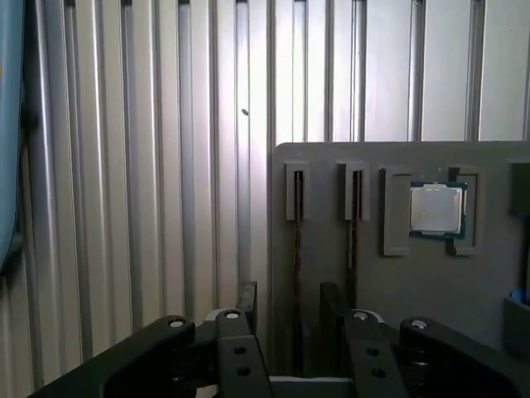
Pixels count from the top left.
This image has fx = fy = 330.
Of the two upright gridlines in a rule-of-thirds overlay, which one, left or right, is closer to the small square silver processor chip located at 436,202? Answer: right
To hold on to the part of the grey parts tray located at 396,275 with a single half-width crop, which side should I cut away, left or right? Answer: left
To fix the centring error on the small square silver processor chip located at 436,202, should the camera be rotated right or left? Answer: right
